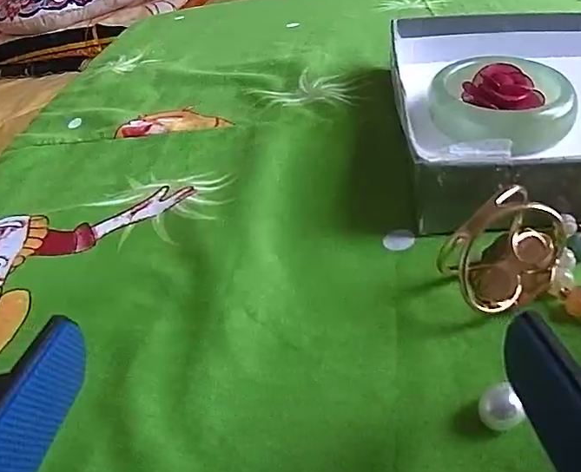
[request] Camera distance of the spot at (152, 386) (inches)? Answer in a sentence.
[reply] It's roughly 6.6 in from the lens.
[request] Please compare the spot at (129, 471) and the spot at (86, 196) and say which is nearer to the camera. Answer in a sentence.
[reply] I'd say the spot at (129, 471).
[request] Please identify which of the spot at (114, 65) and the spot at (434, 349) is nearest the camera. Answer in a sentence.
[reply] Pretty sure it's the spot at (434, 349).
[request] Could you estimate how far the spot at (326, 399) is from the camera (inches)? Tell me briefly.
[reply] 6.1 in from the camera.
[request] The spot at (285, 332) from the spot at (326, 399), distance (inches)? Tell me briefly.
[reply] About 1.2 in, straight-line.
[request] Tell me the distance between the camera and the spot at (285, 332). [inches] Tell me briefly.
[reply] Around 7.0 in.
